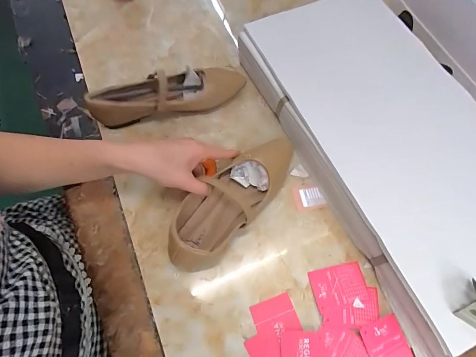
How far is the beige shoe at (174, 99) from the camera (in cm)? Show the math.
Edges: (86, 108), (246, 79)
True size across the view ≈ 26.1 cm
Apparent size = √((246 − 86)² + (108 − 79)²) = 163 px
Focal length ≈ 320 px
Depth = focal length × true size ÷ apparent size = 320 × 26.1 ÷ 163 = 51.2 cm
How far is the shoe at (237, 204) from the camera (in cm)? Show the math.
Edges: (284, 137), (173, 264)
True size across the view ≈ 23.8 cm
Apparent size = √((284 − 173)² + (264 − 137)²) = 169 px
Depth = focal length × true size ÷ apparent size = 320 × 23.8 ÷ 169 = 45.1 cm
